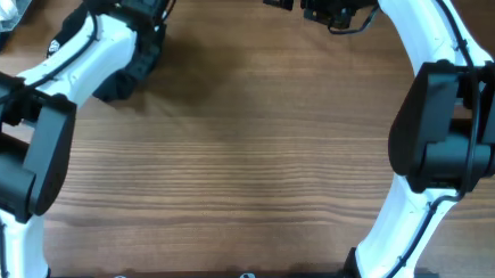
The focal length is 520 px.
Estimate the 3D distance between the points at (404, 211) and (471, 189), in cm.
7.2
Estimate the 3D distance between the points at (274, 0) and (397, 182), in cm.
37.5
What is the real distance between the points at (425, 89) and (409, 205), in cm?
14.7
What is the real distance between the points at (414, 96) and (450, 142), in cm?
5.7
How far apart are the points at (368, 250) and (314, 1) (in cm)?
36.9
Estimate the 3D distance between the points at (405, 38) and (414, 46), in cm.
2.8
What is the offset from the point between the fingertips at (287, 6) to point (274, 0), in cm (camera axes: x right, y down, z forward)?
-3.3, 0.2, -5.8
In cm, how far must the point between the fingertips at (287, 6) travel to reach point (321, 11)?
10.5
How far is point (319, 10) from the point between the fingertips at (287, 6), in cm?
10.6
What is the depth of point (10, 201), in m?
0.507
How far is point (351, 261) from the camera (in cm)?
72.0
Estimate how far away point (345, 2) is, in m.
0.771
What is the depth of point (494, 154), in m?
0.514
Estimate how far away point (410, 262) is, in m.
0.640
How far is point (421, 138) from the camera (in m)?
0.508
